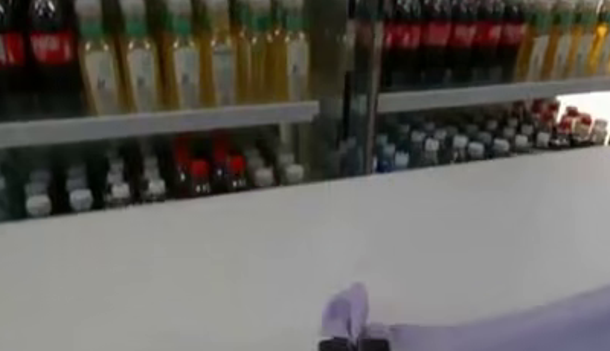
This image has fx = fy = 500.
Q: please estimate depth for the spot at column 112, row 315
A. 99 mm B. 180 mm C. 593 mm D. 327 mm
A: D. 327 mm
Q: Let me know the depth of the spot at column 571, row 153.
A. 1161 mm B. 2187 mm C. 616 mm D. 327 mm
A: C. 616 mm
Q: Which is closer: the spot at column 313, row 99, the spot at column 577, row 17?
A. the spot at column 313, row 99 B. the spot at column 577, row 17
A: A. the spot at column 313, row 99
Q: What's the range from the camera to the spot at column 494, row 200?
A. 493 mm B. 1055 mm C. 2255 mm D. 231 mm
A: A. 493 mm
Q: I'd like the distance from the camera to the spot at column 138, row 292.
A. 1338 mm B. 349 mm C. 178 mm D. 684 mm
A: B. 349 mm
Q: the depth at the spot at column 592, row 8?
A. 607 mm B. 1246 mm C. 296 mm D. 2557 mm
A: B. 1246 mm
